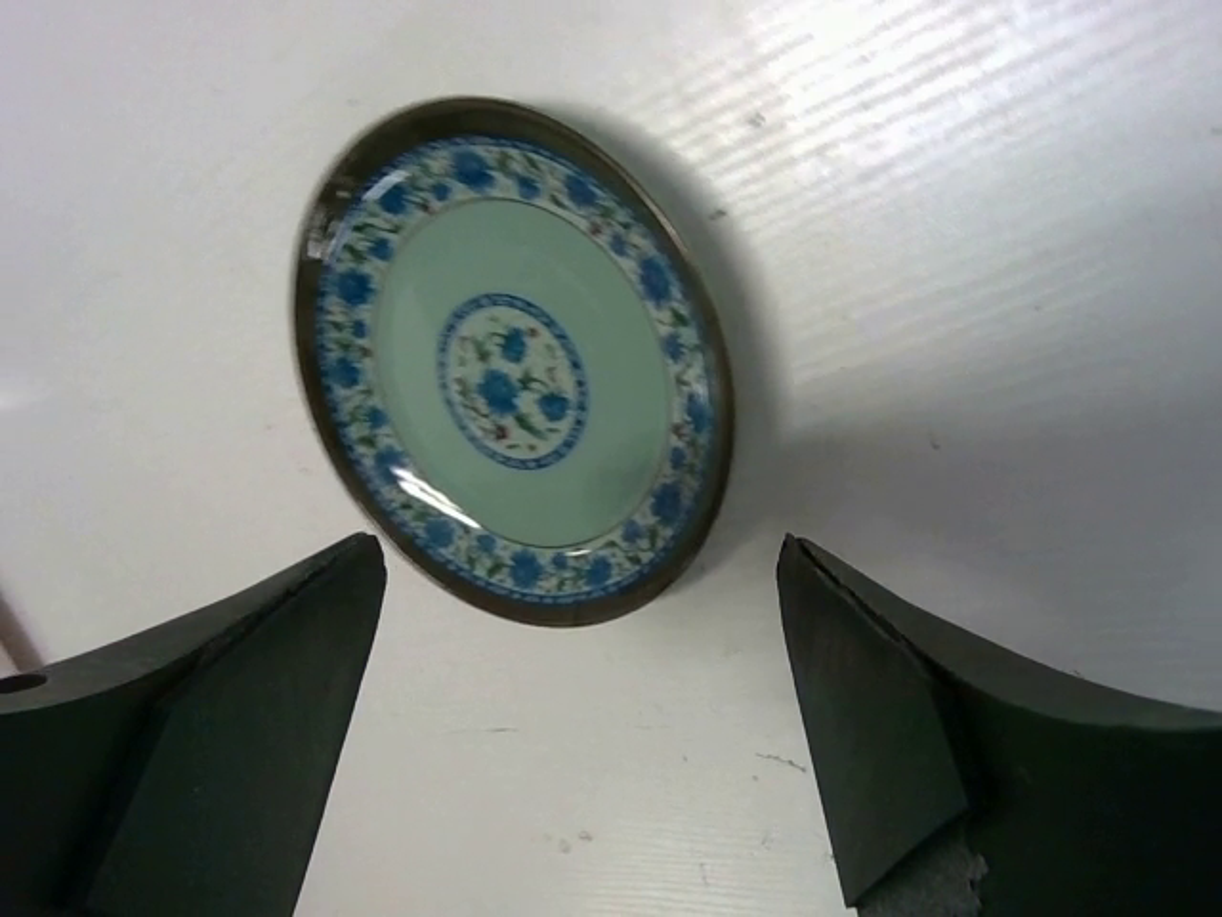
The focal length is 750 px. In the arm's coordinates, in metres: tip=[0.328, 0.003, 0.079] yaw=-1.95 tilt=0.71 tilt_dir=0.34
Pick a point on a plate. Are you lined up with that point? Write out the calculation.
Plate: pixel (516, 367)
Where the gripper would land if it went straight down: (694, 465)
Error right in the image: about -0.060 m
Error up in the image: about 0.017 m
Image right, in the arm's axes = (cos(yaw), sin(yaw)) = (cos(-1.95), sin(-1.95)) = (-0.370, -0.929)
Image up, in the arm's axes = (-sin(yaw), cos(yaw)) = (0.929, -0.370)
Move = error right * image right + error up * image up = -0.060 * (-0.370, -0.929) + 0.017 * (0.929, -0.370) = (0.038, 0.049) m
New position = tip + move = (0.328, 0.003) + (0.038, 0.049) = (0.366, 0.052) m
Distance to move = sqrt(0.038^2 + 0.049^2) = 0.062 m
Lined up (within 0.02 m)? 0.062 >= 0.02, so no
